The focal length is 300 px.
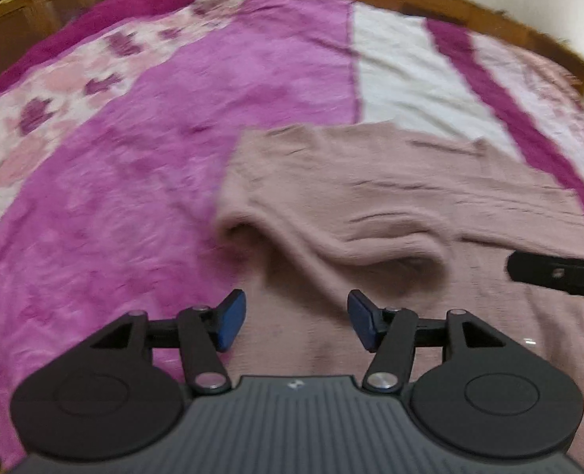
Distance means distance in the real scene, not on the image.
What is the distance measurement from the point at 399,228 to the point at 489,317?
0.107 meters

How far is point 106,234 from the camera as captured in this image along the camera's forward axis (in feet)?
0.731

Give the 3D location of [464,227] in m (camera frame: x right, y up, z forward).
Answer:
(0.161, 0.008, 0.240)

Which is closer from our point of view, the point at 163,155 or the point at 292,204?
the point at 292,204

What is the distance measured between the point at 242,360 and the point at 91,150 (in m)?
0.317

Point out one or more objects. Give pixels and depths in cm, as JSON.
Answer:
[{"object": "blanket", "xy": [134, 170], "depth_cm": 27.6}]

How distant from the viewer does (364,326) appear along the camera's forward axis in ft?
0.360

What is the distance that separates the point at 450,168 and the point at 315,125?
181 mm

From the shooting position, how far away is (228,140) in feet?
1.016

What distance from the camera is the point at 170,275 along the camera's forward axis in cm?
20.2

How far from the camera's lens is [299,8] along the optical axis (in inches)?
29.11

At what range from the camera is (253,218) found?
0.205m

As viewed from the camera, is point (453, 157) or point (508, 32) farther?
point (508, 32)

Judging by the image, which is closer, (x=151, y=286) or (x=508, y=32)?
(x=151, y=286)

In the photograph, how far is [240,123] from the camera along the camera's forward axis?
335mm

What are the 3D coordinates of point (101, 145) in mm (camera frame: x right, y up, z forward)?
(-245, 114, 306)

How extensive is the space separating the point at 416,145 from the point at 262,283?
27.0cm

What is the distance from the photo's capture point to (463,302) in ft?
0.650
